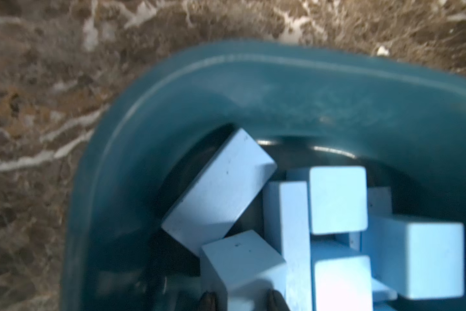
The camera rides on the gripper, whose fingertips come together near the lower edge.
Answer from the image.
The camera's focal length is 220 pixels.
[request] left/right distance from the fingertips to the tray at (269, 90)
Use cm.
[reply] right 1.2
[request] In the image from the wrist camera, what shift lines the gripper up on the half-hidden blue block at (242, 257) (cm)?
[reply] right 0.2 / up 1.3
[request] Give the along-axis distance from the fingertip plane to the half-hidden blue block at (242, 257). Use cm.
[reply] 1.0
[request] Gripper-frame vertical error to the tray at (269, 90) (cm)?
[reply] up 7.8
